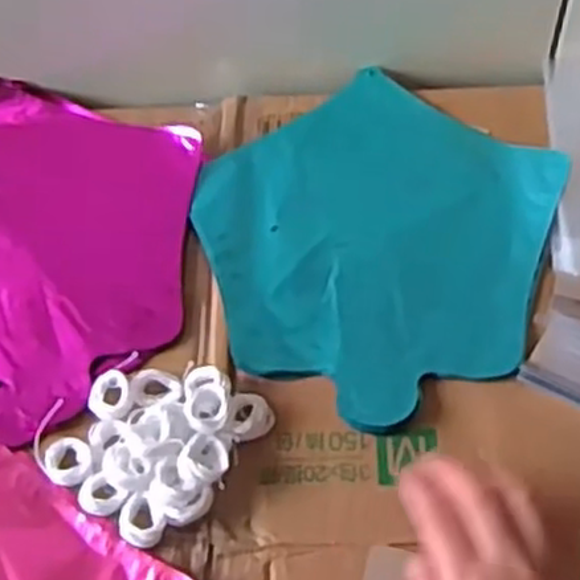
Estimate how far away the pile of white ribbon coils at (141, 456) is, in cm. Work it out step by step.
Endpoints: (218, 369), (88, 514)
Real span ≈ 10.6 cm
Apparent span = √((218 - 88)² + (514 - 369)²) = 195 px
Focal length ≈ 920 px
Distance from the camera = focal length · real span / apparent span = 920 · 10.6 / 195 = 50.0 cm
